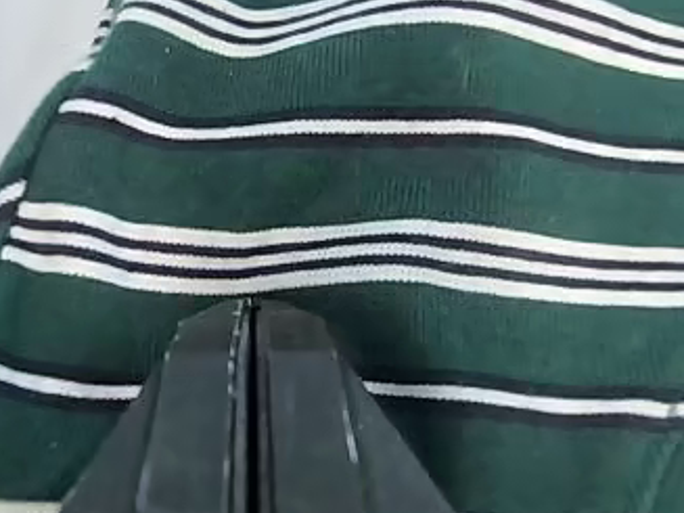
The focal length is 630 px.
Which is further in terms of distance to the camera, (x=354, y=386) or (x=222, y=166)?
(x=222, y=166)

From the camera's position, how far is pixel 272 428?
6.4 cm

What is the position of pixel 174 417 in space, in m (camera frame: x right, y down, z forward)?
(-0.018, 0.017, 0.064)

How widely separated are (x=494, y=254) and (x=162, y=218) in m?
0.052

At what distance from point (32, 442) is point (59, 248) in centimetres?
3.0

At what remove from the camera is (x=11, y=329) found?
88 mm

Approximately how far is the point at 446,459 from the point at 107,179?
6.8 cm

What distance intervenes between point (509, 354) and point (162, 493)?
0.057m

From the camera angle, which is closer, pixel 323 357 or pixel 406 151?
pixel 323 357

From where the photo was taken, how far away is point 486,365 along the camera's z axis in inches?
3.75

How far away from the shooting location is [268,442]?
6.3 centimetres

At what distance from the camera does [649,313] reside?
0.104m

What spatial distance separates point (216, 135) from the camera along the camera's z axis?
0.107 metres

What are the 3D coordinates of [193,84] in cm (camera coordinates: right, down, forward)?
(-2.6, -3.0, 10.9)

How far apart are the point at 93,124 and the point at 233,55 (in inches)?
1.08

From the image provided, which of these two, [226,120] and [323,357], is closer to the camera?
[323,357]

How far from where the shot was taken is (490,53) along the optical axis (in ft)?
0.373

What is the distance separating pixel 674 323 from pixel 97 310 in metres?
0.087

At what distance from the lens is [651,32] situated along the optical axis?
125 millimetres

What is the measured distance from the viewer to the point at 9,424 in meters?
0.083

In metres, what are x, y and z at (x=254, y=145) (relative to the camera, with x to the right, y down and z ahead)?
(-0.015, -0.018, 0.106)
